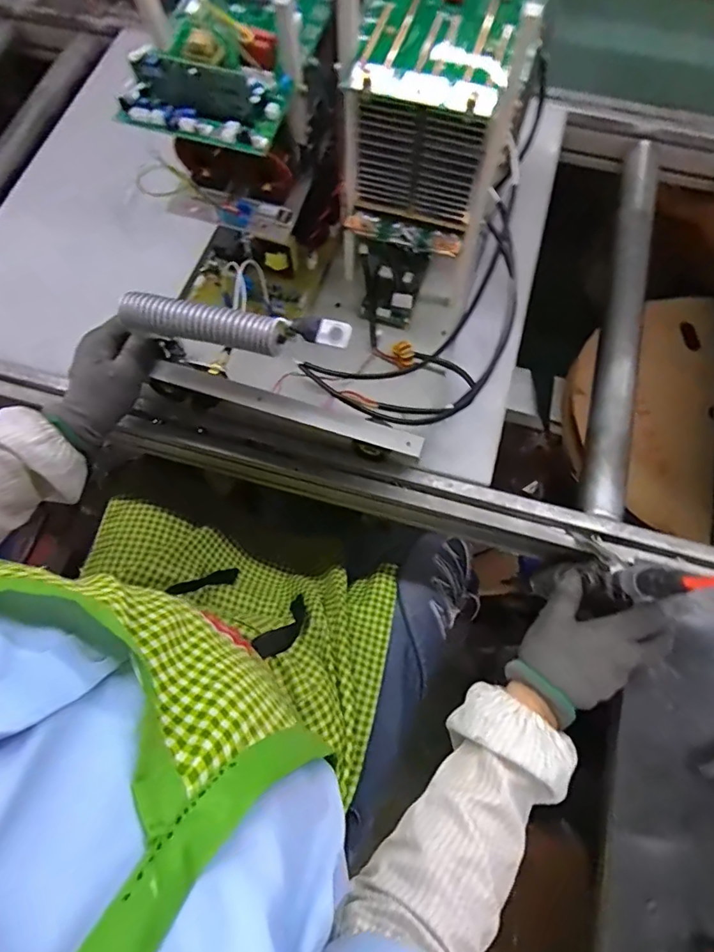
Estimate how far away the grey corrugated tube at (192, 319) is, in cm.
42.8
